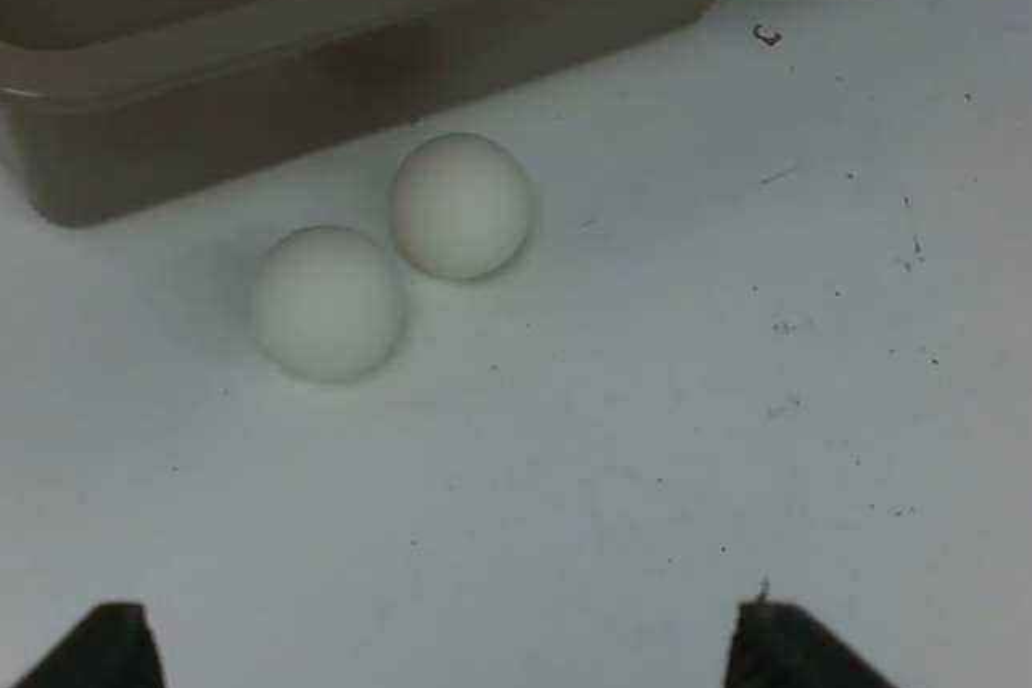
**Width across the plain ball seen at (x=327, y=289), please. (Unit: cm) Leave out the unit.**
4.1

